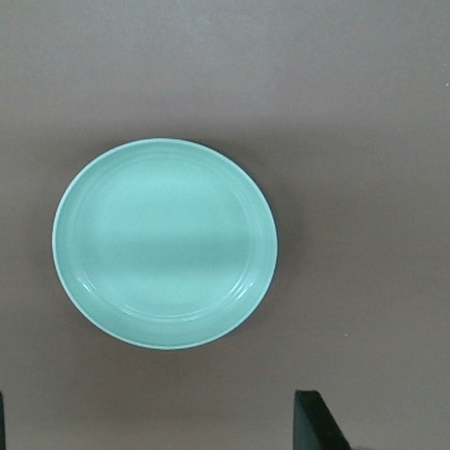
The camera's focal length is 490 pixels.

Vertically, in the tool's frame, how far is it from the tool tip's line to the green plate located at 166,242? up by 0.5 inches
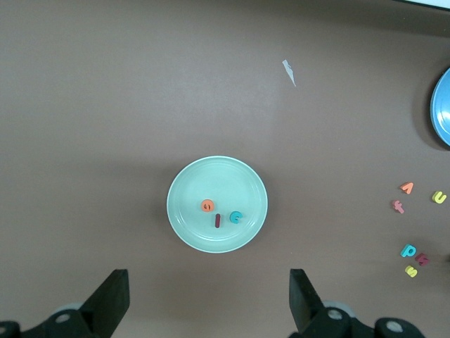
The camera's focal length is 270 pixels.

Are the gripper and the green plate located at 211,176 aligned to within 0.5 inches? no
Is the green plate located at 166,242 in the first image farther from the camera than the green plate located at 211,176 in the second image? no
